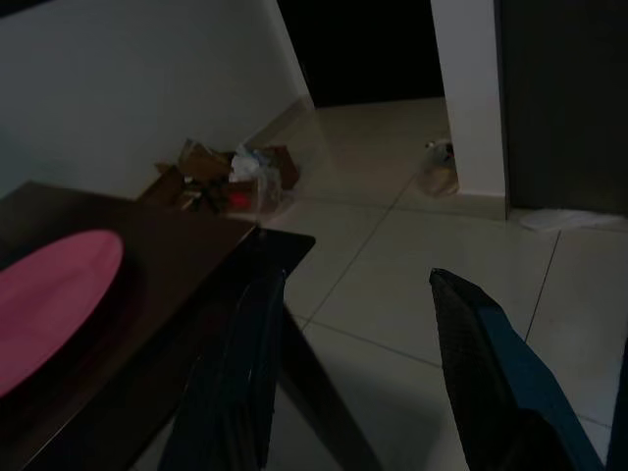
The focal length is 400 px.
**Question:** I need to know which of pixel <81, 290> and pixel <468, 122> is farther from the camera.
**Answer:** pixel <468, 122>

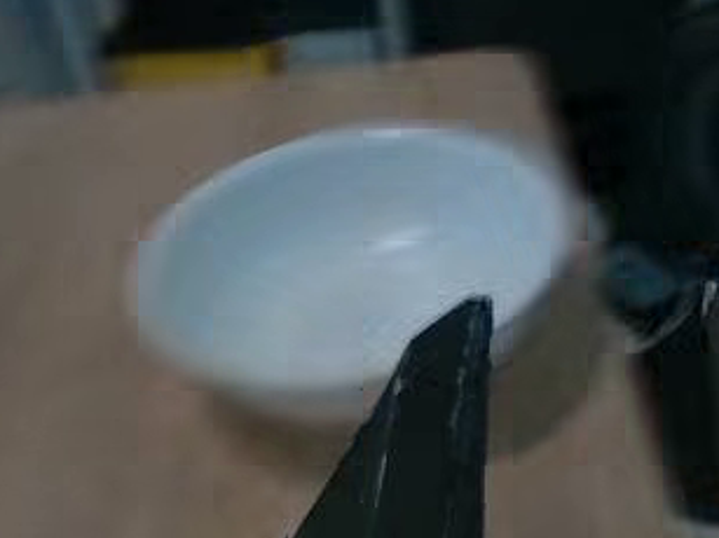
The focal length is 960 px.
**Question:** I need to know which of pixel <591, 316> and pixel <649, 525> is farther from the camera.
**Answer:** pixel <591, 316>

